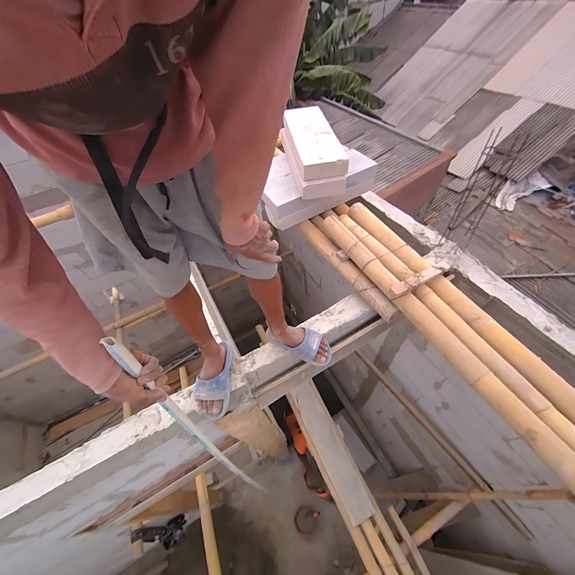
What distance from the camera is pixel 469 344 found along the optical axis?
2.689 feet

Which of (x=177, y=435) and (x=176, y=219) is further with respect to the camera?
(x=177, y=435)

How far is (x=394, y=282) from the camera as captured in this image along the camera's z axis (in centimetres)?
92.2

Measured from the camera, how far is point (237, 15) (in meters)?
0.198

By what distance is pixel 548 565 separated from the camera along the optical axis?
1392mm

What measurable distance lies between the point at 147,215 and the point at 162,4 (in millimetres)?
380

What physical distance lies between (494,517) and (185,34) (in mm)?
2654

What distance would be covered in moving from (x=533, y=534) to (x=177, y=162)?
97.58 inches

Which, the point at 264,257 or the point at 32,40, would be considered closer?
the point at 32,40

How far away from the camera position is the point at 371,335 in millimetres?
1104

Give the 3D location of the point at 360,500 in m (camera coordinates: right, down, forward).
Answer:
(0.439, 1.274, 1.510)

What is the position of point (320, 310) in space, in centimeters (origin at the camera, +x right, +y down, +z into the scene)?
(37.4, 26.2, 288.9)

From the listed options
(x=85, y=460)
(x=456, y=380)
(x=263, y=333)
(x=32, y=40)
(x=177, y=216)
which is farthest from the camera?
(x=263, y=333)

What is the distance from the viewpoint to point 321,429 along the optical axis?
1779 millimetres

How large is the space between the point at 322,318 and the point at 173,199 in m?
0.724

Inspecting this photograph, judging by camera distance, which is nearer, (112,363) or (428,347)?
(112,363)

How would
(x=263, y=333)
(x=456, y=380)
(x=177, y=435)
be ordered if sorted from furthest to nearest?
(x=263, y=333) > (x=456, y=380) > (x=177, y=435)

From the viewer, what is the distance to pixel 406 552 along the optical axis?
1.455 metres

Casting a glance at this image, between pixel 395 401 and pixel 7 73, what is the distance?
99.40 inches

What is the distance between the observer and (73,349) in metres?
0.360

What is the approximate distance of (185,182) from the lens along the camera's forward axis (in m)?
0.481

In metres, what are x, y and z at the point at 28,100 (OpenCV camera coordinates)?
(-0.184, -0.132, 0.182)

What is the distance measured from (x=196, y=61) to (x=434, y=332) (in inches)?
35.77
